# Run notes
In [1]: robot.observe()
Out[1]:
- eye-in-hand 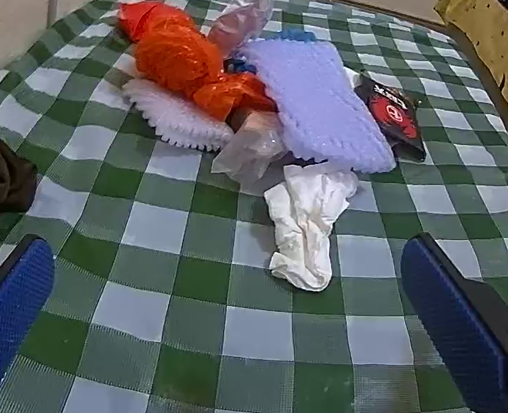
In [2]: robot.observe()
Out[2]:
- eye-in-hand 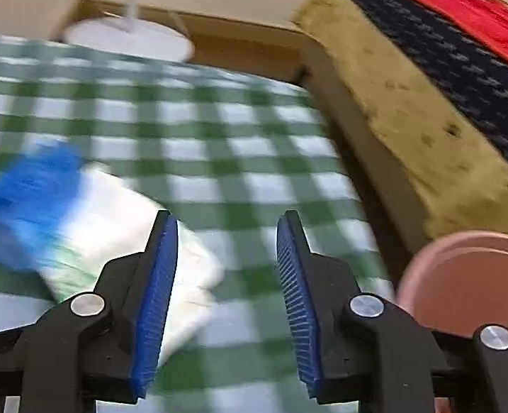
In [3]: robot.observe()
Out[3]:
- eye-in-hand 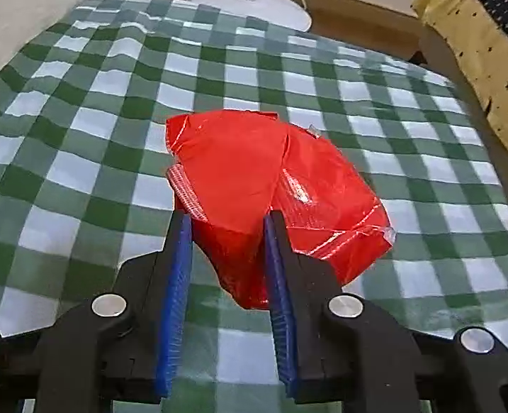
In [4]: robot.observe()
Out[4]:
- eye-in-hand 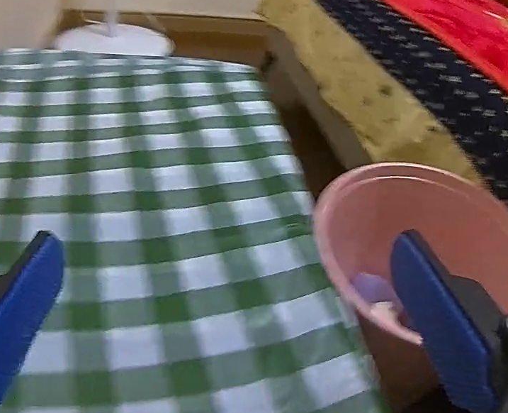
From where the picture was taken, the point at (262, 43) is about 157.9 centimetres away.
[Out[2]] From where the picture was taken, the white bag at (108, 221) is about 25.3 centimetres away.
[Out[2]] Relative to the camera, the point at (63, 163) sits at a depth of 25.5 centimetres.
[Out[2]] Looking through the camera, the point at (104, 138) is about 35.3 centimetres away.
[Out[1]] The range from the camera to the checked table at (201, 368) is 18.6 centimetres.
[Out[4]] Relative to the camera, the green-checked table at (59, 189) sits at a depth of 36.8 centimetres.
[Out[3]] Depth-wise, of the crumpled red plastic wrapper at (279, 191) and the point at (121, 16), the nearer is the crumpled red plastic wrapper at (279, 191).
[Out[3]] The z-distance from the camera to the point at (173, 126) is 14.7 centimetres.
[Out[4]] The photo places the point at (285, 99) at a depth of 132.7 centimetres.
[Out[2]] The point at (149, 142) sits 36.4 centimetres from the camera.
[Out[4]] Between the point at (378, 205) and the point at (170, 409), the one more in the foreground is the point at (170, 409).
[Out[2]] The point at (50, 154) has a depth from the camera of 25.8 centimetres.
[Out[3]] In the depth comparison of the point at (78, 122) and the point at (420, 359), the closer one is the point at (420, 359).
